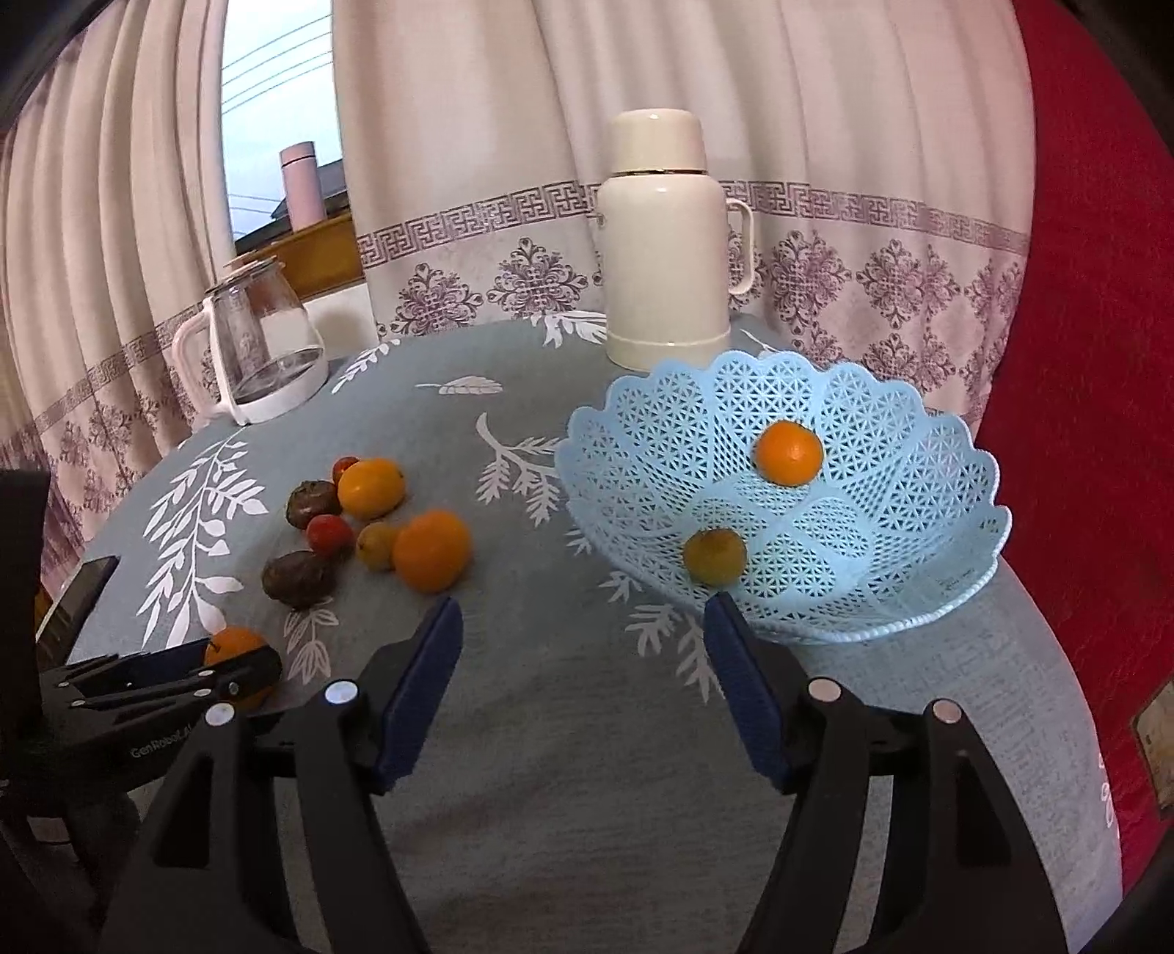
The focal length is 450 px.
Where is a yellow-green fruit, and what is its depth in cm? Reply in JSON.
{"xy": [714, 556], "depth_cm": 18.5}
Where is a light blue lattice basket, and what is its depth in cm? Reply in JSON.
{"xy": [918, 514], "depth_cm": 18.7}
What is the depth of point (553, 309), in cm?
61.9
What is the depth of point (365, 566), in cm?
23.3
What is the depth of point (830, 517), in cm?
21.7
